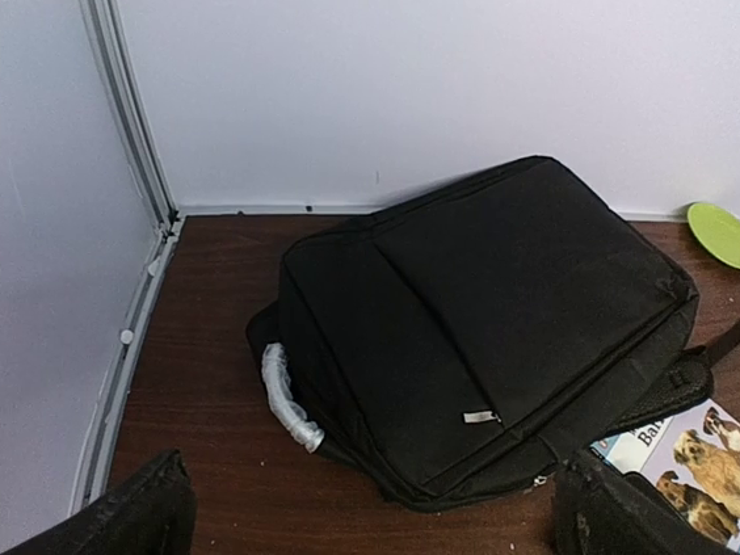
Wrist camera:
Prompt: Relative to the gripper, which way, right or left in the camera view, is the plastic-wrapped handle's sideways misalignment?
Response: left

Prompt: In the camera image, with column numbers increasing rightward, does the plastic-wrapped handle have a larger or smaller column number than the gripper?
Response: smaller

